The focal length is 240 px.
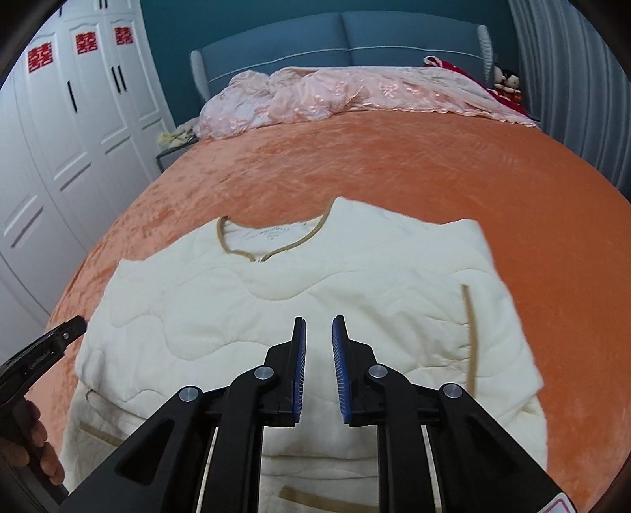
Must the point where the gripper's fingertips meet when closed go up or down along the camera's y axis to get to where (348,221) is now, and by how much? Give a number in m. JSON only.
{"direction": "up", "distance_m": 0.085}

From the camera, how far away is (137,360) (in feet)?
0.615

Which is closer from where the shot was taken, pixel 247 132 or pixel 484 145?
pixel 484 145

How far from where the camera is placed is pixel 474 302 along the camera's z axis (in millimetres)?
161

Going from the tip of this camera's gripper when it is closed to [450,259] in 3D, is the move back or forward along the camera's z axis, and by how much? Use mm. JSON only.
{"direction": "forward", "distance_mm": 70}

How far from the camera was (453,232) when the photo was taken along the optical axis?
0.728 ft

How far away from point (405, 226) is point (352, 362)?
0.197 metres

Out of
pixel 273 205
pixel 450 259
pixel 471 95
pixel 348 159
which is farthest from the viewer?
pixel 471 95

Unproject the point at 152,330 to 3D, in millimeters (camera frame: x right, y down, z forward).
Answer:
(-176, 70, 213)

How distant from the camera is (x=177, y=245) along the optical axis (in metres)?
0.311

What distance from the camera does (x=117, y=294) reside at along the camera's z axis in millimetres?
256

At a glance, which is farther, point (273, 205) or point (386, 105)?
point (386, 105)

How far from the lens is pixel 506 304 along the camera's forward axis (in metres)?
0.149

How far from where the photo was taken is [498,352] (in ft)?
0.419

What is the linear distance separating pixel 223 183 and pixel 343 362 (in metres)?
0.544

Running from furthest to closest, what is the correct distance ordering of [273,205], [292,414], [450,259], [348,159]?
[348,159] → [273,205] → [450,259] → [292,414]

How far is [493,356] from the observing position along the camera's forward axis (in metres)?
0.128

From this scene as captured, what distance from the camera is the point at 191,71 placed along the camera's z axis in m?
1.116

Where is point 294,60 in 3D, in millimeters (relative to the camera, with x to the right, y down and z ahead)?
(-122, -1114, 989)

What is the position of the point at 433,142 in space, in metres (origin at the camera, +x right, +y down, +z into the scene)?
(0.294, -0.307, 0.509)

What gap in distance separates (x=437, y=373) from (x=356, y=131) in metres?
0.673

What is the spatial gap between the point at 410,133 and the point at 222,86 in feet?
3.868

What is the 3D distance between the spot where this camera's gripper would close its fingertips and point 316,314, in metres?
0.044

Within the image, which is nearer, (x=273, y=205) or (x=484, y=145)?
(x=273, y=205)

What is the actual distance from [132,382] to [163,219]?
0.399 meters

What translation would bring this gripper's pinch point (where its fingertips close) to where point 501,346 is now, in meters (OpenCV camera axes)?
(0.130, 0.021, 0.001)

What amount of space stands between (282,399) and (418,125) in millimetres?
809
